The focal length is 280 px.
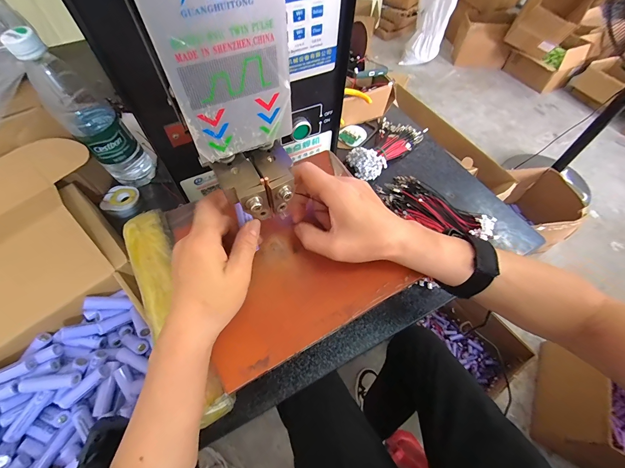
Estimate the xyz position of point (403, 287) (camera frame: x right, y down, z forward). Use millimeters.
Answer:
(88, 52, 274)

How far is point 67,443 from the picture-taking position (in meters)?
0.270

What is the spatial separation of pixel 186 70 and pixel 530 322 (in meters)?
0.347

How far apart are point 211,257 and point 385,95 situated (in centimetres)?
50.9

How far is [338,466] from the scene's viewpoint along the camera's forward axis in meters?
0.404

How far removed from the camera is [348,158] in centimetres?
50.9

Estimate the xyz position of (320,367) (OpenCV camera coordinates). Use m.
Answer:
(0.009, 0.161, 0.343)

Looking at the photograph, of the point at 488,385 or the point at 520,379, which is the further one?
the point at 520,379

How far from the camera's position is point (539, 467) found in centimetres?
42.1

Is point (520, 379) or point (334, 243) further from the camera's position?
point (520, 379)

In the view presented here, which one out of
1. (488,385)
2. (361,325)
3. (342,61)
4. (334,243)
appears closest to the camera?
(334,243)

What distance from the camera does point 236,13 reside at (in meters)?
0.135

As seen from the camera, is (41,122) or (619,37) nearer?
(41,122)

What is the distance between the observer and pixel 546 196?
132.2 centimetres

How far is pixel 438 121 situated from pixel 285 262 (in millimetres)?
1108

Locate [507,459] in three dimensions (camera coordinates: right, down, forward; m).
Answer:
(0.291, 0.337, 0.422)

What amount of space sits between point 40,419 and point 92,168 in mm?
335

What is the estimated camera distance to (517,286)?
0.261 m

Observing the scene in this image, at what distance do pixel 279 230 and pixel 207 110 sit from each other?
0.511ft

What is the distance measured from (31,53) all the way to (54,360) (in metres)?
0.332

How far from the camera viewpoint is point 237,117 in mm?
176

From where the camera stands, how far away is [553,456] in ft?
3.158

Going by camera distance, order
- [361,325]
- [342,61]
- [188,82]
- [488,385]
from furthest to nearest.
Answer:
[488,385]
[361,325]
[342,61]
[188,82]
